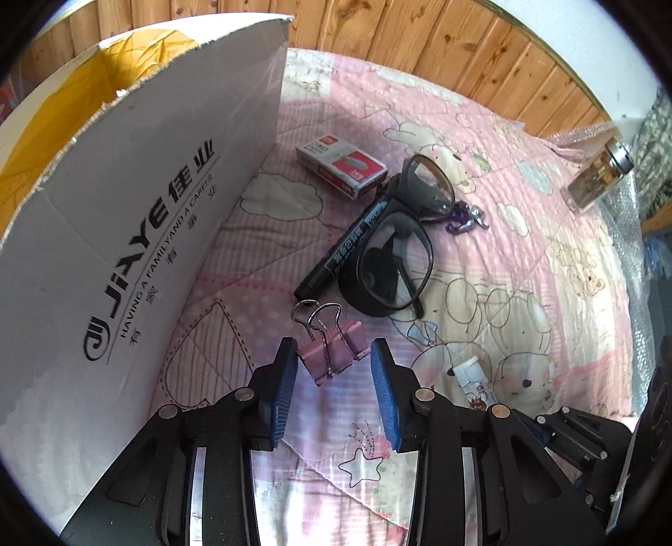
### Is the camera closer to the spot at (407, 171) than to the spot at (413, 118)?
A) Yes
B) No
A

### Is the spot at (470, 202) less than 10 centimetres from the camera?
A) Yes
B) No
B

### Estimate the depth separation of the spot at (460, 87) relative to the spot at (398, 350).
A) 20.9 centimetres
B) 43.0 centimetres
A

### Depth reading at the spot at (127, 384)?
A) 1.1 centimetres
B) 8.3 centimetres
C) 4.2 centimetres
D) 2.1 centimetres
B

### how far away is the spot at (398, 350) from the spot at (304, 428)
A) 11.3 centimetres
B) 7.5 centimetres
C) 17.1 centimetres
B

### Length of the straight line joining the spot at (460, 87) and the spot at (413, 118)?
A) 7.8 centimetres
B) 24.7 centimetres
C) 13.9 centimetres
B

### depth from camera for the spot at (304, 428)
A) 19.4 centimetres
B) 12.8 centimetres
B

